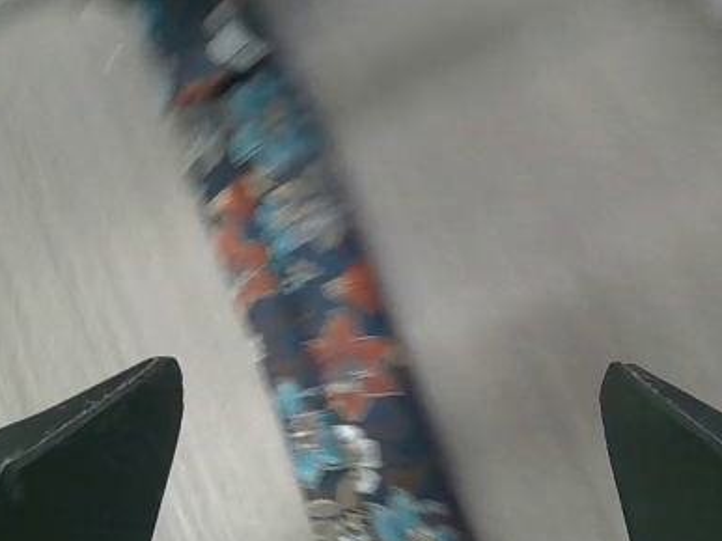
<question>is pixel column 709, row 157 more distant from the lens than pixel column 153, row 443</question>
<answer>Yep</answer>
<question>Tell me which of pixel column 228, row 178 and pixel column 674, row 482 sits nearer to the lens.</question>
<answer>Pixel column 674, row 482</answer>
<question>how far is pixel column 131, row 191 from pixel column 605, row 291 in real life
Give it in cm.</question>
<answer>Roughly 19.0 centimeters</answer>
